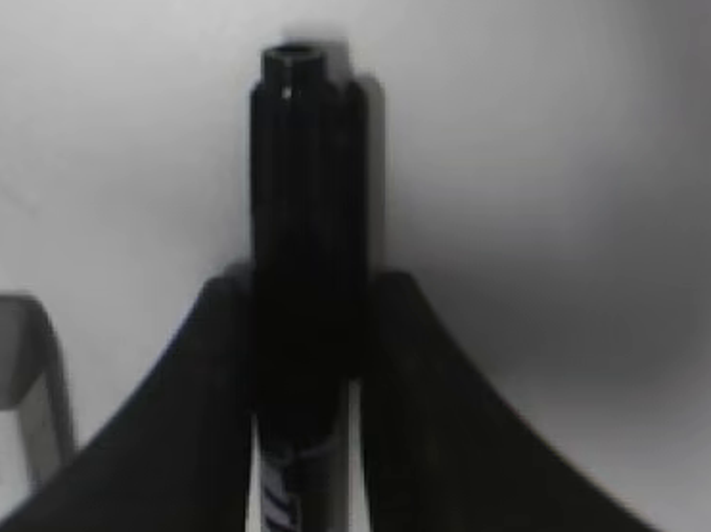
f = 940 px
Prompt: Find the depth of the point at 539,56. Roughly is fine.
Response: The point at 539,56 sits about 10 centimeters away.

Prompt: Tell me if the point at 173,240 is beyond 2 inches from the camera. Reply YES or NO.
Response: YES.

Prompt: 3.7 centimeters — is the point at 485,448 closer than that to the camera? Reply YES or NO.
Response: NO.

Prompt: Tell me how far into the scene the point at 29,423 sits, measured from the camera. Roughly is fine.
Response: The camera is 12 centimeters from the point at 29,423.

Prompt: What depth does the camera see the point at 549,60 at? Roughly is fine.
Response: I'd estimate 10 centimeters.

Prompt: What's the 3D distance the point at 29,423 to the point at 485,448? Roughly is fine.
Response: roughly 6 centimeters

